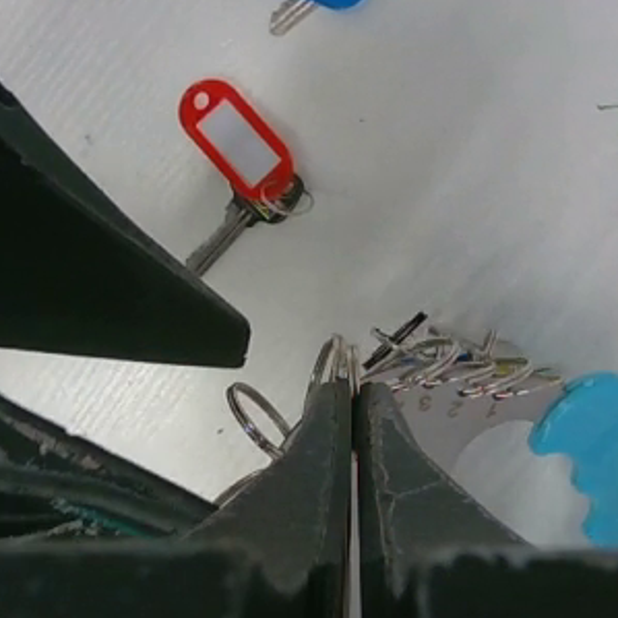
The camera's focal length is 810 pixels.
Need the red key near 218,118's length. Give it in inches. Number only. 1.9
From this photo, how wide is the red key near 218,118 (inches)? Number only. 0.9
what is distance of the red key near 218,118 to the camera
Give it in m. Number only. 0.273
